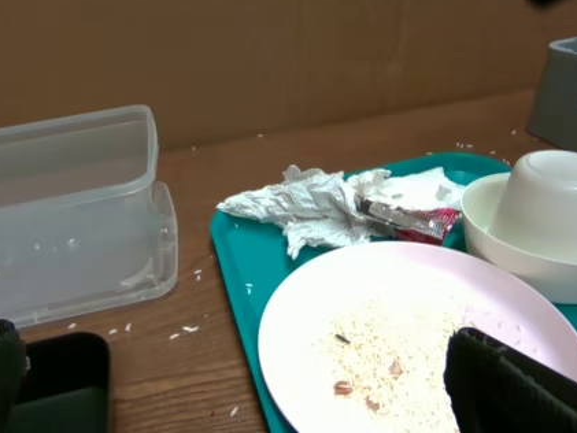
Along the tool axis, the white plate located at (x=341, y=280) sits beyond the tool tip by 19.2 cm.
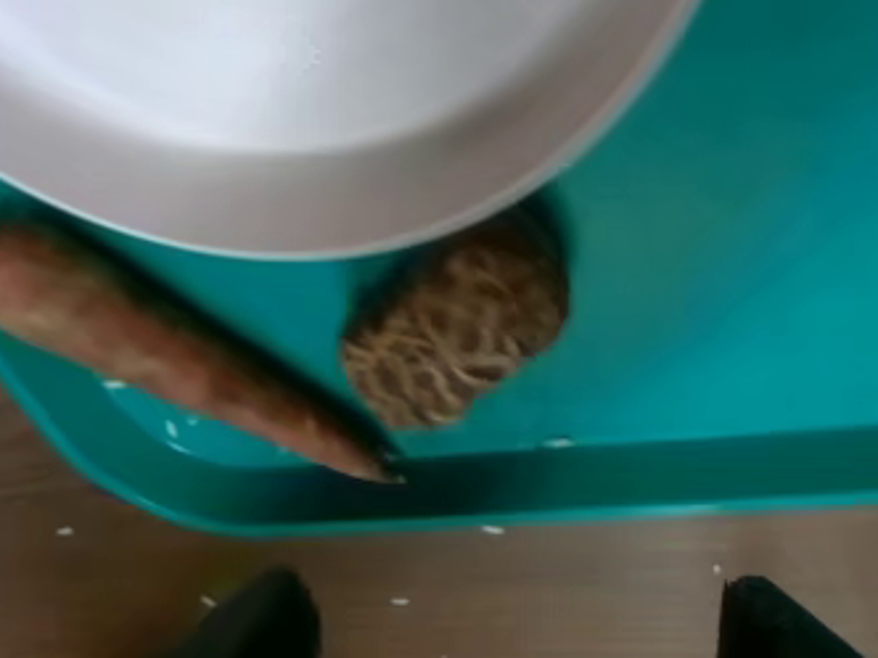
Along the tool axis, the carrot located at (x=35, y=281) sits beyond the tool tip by 11.0 cm.
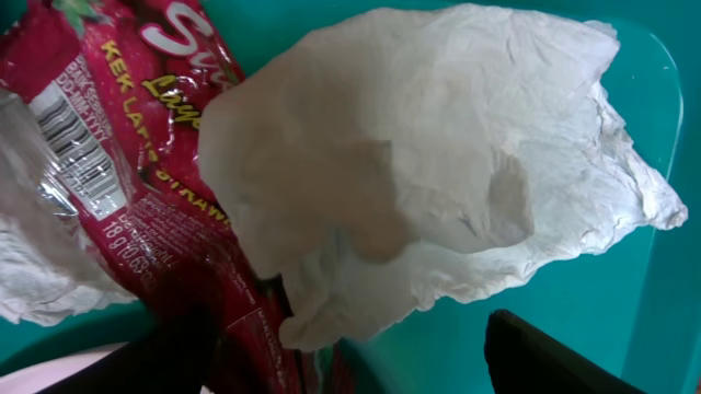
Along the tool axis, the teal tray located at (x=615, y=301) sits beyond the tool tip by 3.5 cm.
